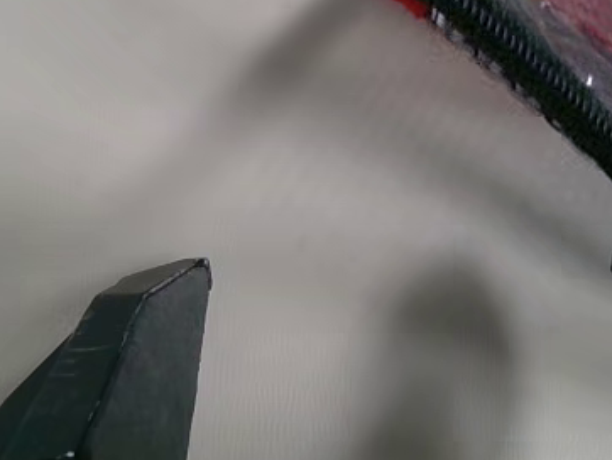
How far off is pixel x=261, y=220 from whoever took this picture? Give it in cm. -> Roughly 12.9 cm.
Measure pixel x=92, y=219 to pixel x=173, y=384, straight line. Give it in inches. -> Around 2.0 in.
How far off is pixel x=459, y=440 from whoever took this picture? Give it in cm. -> Its depth is about 11.2 cm.
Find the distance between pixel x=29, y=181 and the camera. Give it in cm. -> Pixel x=29, y=181 sits about 12.7 cm away.
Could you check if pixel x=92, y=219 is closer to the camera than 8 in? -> Yes.
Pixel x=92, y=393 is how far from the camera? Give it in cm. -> I'd estimate 6.5 cm.
